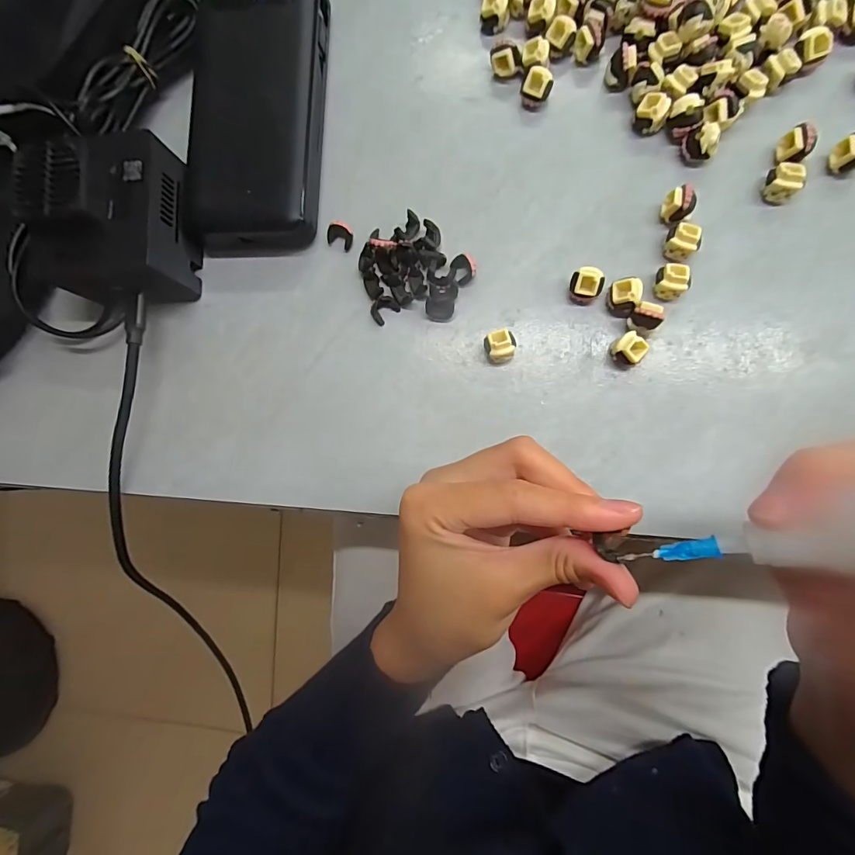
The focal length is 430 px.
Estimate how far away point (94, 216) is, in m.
0.213
